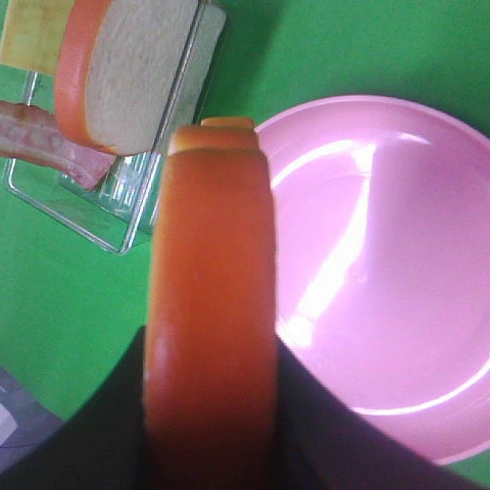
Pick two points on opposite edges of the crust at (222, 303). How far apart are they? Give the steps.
Actual span ≈ 2.0 cm
Edges: (149, 303), (276, 303)
Span in pixels = 276 - 149 = 127 px
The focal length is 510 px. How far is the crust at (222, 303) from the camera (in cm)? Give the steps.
Distance from the camera = focal length * actual span / span in pixels = 510 * 2.0 / 127 = 8.0 cm
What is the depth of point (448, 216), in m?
0.281
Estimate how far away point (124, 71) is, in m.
0.270
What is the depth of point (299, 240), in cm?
33.0
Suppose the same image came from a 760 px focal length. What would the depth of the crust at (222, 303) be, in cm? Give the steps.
Distance from the camera = focal length * actual span / span in pixels = 760 * 2.0 / 127 = 12.0 cm
